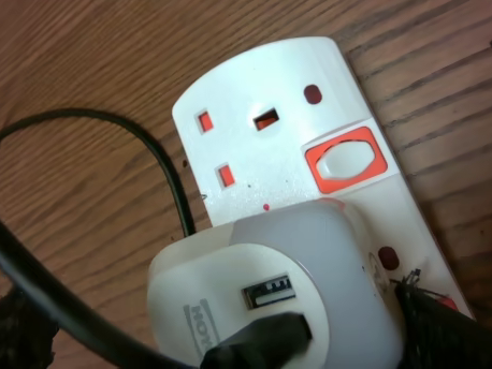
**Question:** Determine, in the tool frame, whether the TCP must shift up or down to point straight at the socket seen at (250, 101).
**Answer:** For pointing at the socket seen at (250, 101), the required vertical shift in the gripper's own frame is up.

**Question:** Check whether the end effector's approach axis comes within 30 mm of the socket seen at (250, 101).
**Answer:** No

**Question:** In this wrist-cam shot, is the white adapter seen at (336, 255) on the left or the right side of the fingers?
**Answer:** Right for the white adapter seen at (336, 255).

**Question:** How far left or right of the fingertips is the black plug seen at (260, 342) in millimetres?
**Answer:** Roughly 7 mm right for the black plug seen at (260, 342).

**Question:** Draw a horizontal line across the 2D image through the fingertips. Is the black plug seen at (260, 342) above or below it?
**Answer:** In the 2D image, the black plug seen at (260, 342) is below the fingertips.

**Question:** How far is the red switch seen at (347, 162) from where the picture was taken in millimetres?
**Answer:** Approximately 106 mm.

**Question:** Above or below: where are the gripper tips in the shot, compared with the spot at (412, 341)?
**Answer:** The gripper tips appear above the spot at (412, 341) in the shot.

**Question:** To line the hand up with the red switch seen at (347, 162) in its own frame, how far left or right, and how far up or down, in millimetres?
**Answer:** The alignment correction needed for the red switch seen at (347, 162) in the gripper frame is 37 mm right and 30 mm up.

